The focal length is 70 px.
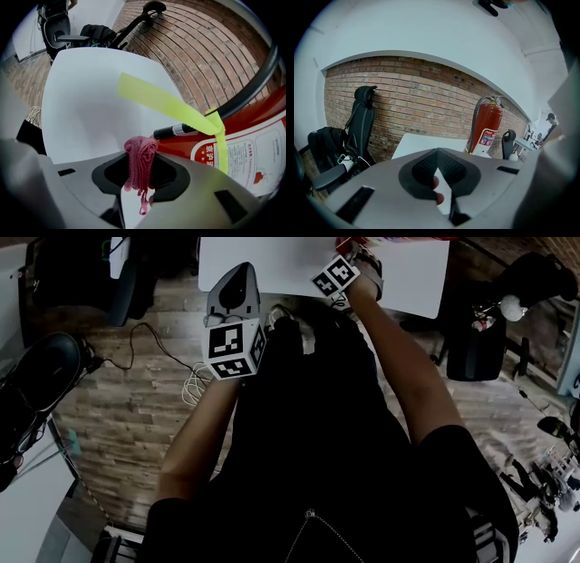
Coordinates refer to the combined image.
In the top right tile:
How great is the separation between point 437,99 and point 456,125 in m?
0.345

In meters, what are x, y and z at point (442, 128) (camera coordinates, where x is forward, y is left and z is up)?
(0.679, -0.056, -0.135)

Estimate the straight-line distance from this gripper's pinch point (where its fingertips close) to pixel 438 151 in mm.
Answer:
13

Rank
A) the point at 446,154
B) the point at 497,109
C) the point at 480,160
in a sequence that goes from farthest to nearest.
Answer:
the point at 497,109, the point at 446,154, the point at 480,160

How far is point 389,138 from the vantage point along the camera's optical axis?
0.618 m

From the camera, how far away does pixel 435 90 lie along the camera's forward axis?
58.8cm

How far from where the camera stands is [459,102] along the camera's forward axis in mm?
649

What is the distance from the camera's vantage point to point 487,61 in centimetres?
43.5

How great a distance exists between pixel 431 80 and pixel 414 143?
0.555m

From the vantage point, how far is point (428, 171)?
0.080 meters

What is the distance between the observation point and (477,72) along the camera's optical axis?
0.465m

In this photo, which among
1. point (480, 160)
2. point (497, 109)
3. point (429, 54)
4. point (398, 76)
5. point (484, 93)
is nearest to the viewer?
point (480, 160)

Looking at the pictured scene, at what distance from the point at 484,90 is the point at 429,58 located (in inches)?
26.11

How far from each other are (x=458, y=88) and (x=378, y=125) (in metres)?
0.899

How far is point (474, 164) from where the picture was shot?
5.4 centimetres

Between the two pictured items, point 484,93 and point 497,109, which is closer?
point 497,109

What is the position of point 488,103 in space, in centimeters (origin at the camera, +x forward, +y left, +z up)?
(27.7, -25.2, 5.5)

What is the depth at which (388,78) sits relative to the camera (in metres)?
0.496

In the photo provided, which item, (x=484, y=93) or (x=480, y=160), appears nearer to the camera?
(x=480, y=160)

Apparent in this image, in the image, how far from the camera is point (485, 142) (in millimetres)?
264

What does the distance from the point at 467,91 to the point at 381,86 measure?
0.835 m

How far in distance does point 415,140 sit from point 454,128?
0.414m

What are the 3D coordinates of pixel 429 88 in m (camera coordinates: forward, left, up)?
(0.577, 0.066, 0.234)

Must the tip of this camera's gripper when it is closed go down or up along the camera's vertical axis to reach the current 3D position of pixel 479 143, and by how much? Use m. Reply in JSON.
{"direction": "down", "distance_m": 0.084}

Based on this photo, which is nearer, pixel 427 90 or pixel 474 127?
pixel 474 127

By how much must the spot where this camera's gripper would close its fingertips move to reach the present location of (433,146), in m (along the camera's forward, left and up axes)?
(0.418, 0.032, -0.208)

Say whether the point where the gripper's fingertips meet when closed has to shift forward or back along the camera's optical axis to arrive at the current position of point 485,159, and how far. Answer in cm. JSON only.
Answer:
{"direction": "back", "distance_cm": 5.1}
